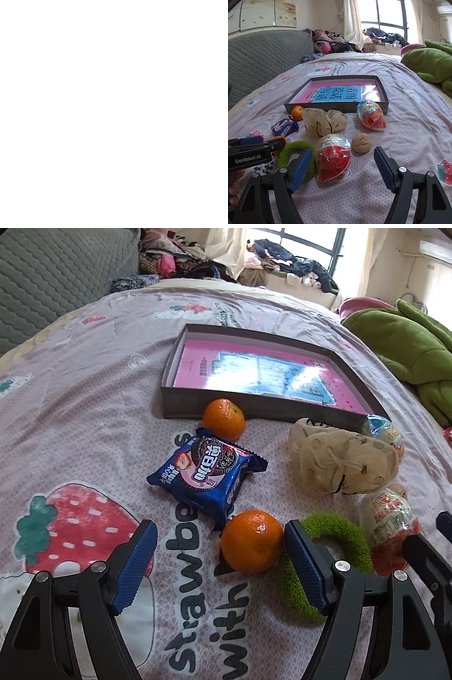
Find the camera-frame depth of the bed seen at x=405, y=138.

It's about 17.6 cm away.

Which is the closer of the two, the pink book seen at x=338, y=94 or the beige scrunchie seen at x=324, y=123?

The beige scrunchie is in front.

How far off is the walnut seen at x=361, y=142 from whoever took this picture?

It's 15.5 cm away.

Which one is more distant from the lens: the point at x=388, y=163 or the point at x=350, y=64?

Looks like the point at x=350, y=64.

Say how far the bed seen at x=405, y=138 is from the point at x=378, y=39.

I get 293.7 cm.

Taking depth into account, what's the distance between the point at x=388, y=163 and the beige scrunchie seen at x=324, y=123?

Around 10.8 cm.

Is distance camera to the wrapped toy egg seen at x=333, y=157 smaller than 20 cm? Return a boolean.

True

